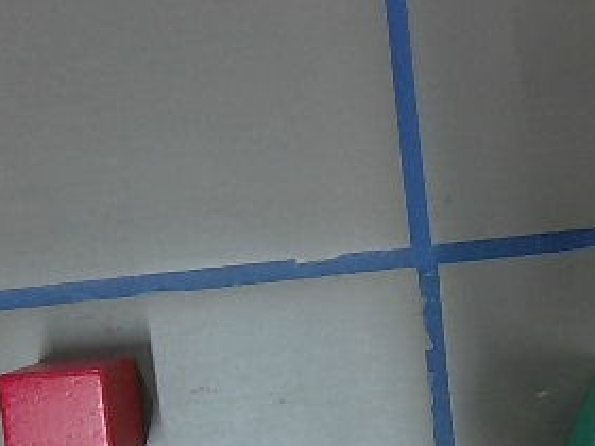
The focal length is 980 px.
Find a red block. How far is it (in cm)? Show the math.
Pixel: (71, 413)
Edge pixels: (3, 425), (143, 412)
Apparent size = √((143 − 3)² + (425 − 412)²) = 141 px
True size ≈ 6.5 cm
Depth = focal length × true size / apparent size = 980 × 6.5 / 141 = 45.2 cm
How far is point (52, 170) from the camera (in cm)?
47.7
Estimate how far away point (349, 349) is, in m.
0.487
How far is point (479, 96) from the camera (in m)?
0.468
